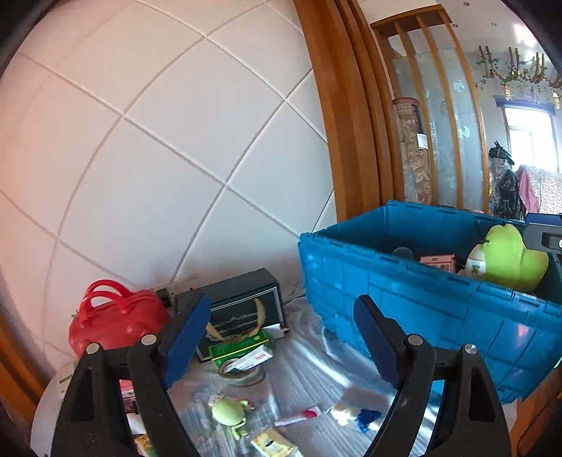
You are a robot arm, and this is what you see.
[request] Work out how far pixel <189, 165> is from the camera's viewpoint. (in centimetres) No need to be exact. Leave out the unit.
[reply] 60
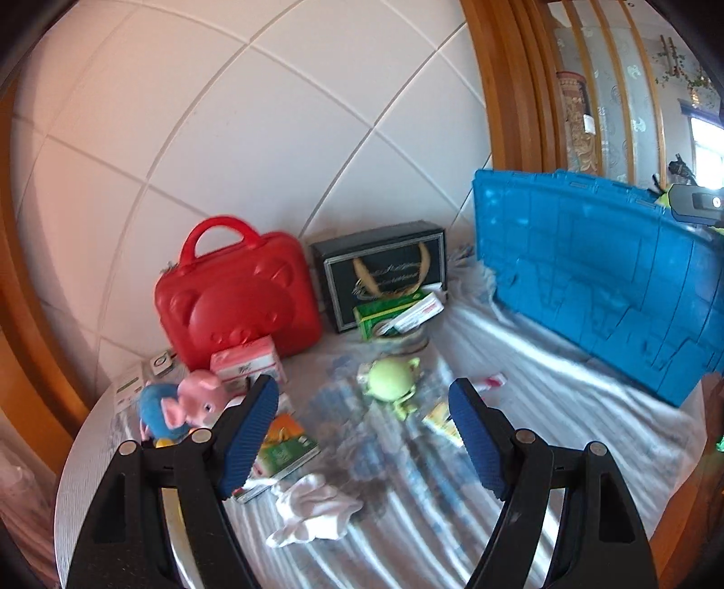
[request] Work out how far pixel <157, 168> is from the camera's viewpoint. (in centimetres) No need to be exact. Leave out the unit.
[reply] 45
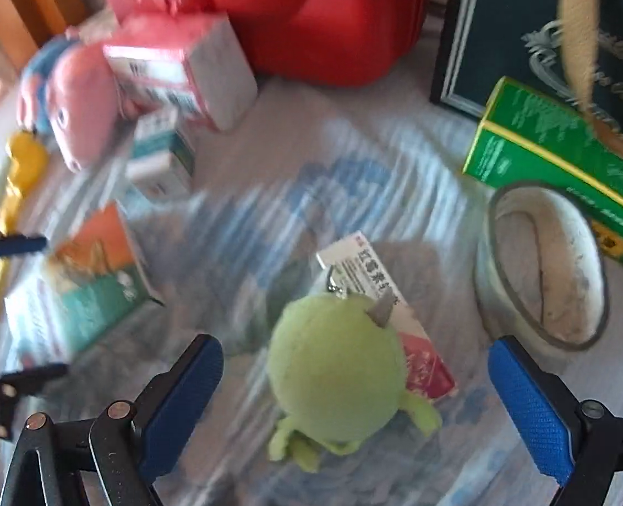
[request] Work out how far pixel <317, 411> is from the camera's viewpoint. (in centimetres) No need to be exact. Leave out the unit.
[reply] 12
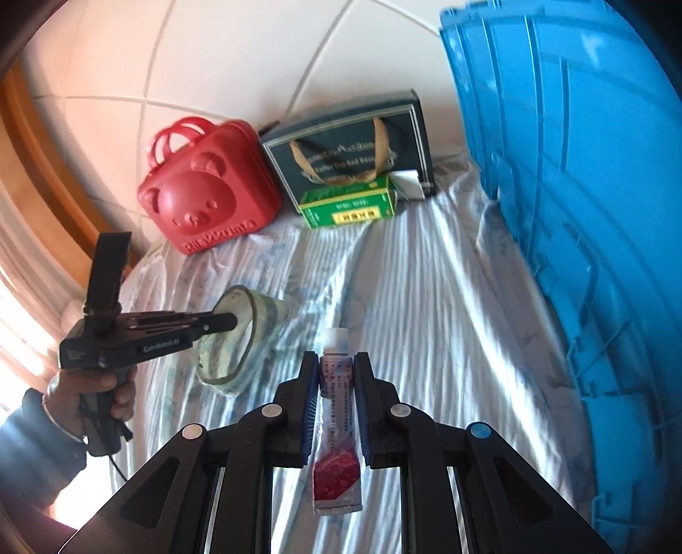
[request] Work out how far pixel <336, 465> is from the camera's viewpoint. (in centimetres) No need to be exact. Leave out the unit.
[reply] 8
